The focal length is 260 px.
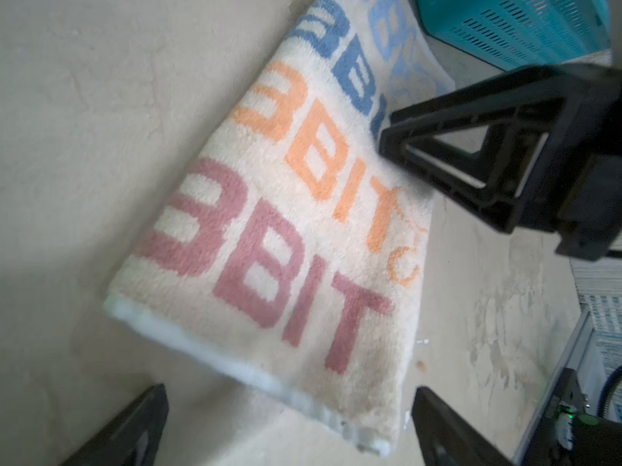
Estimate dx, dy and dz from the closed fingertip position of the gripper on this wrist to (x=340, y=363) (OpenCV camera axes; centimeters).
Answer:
(2.2, 0.9, 3.1)

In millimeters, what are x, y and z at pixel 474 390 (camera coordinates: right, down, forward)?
(140, 127, 243)

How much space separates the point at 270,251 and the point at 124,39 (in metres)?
0.103

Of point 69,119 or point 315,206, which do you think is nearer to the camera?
point 69,119

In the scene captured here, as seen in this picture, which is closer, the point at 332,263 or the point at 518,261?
the point at 332,263

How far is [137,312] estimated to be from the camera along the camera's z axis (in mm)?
78

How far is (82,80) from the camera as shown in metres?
0.091

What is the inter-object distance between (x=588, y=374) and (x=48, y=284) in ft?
2.246

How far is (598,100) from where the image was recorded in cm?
10.8

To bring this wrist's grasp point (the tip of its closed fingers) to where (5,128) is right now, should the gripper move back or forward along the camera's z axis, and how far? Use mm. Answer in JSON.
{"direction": "back", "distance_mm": 18}

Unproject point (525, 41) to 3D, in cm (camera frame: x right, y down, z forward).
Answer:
(23.8, -20.0, 30.7)

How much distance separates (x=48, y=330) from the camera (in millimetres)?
79

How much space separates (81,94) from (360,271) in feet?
0.469

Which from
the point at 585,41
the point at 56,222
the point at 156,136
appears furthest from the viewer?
the point at 585,41

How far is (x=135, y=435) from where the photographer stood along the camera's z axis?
2.81 inches

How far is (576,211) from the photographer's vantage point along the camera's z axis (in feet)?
0.404

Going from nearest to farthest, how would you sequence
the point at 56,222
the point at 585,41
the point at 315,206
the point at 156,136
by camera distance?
the point at 56,222 < the point at 156,136 < the point at 315,206 < the point at 585,41

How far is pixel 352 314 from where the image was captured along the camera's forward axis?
0.137 meters

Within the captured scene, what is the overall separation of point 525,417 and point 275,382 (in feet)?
1.090

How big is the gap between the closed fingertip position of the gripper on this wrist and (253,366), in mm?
15

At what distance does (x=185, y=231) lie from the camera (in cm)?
8.8

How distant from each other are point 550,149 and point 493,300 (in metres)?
0.214

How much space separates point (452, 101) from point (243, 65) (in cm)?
12.5

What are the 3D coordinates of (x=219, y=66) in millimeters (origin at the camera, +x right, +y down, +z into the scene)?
(-47, -79, 126)

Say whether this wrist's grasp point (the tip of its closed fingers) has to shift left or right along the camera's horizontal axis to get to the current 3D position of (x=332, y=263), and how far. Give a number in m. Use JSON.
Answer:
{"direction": "right", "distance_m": 0.019}

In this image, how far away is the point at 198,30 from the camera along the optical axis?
0.121m

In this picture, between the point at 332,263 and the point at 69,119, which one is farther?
the point at 332,263
